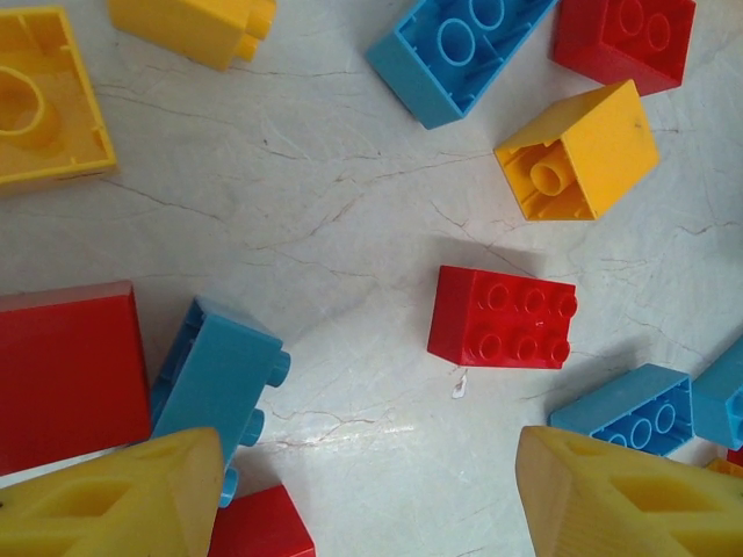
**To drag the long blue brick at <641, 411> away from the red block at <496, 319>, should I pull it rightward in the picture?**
yes

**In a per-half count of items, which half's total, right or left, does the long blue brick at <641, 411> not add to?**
left

